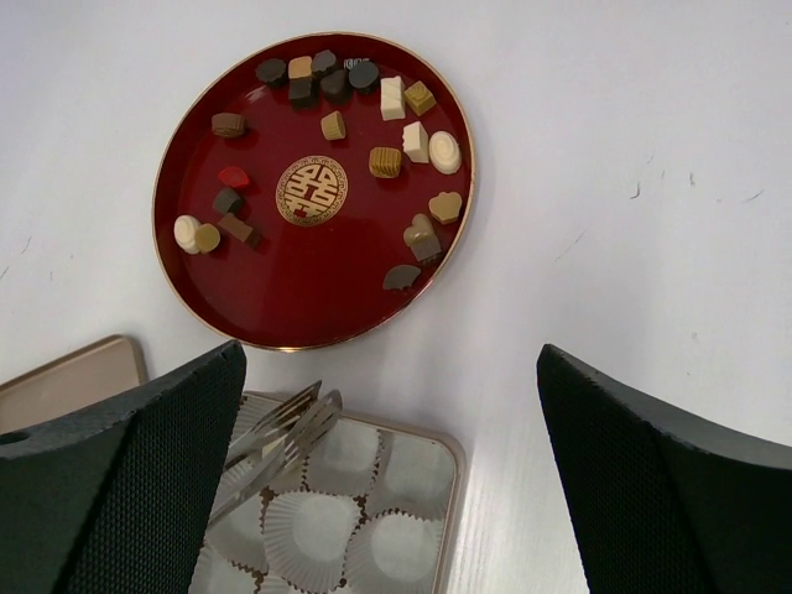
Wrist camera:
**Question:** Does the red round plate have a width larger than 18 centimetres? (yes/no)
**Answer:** Yes.

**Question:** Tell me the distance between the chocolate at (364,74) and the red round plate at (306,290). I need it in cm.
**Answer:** 21.0 centimetres.

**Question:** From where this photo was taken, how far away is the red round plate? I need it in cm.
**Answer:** 42.0 centimetres.

